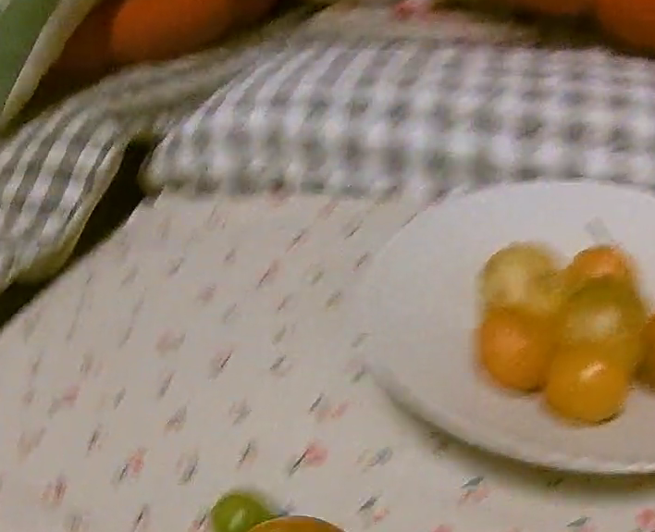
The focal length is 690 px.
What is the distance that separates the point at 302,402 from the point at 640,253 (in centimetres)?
19.7

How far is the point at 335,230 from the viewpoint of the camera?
1.473 feet

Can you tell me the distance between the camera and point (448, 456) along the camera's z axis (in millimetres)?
287

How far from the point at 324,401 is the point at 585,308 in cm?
13.1

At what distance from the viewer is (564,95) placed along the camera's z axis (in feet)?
1.451

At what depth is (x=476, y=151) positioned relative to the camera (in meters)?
0.444

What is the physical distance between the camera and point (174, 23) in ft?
2.108

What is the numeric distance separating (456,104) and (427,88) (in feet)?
0.090

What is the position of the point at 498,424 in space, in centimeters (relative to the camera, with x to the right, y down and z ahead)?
(6.7, 6.0, 25.8)

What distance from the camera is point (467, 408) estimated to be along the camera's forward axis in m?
0.265

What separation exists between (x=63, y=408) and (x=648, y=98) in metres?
0.417

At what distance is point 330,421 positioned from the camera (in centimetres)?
31.5

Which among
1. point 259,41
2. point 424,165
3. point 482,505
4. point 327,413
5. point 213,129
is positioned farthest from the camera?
point 259,41

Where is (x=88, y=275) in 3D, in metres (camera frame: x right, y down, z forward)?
(-0.168, 0.003, 0.468)

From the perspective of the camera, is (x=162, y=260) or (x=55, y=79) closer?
(x=162, y=260)

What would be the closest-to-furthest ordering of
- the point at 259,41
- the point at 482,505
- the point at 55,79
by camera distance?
the point at 482,505 → the point at 55,79 → the point at 259,41

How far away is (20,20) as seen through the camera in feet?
1.763

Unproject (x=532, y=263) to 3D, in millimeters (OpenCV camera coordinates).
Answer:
(95, -3, 313)

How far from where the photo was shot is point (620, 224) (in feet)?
1.174

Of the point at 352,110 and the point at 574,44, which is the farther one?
the point at 574,44

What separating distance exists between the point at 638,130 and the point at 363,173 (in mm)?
189

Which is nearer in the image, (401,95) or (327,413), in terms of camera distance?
(327,413)

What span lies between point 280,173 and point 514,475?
0.972ft
